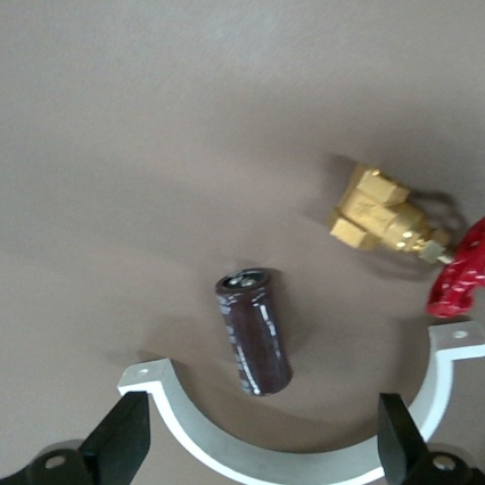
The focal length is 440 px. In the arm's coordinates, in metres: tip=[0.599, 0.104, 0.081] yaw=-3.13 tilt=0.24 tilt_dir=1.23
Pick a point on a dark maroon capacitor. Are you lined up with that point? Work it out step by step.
Dark maroon capacitor: at (254, 333)
Where the gripper would land: (281, 332)
Gap right in the image ≈ -0.012 m
Gap up in the image ≈ 0.004 m
Image right, in the arm's axes = (cos(yaw), sin(yaw)) = (cos(-3.13), sin(-3.13)) = (-1.000, -0.012)
Image up, in the arm's axes = (-sin(yaw), cos(yaw)) = (0.012, -1.000)
Move = gap right * image right + gap up * image up = -0.012 * (-1.000, -0.012) + 0.004 * (0.012, -1.000) = (0.012, -0.004) m
Target = tip + move = (0.599, 0.104) + (0.012, -0.004) = (0.611, 0.100) m
Distance to move = sqrt(0.012^2 + (-0.004)^2) = 0.013 m
Lined up (within 0.02 m)? 0.013 < 0.02, so yes
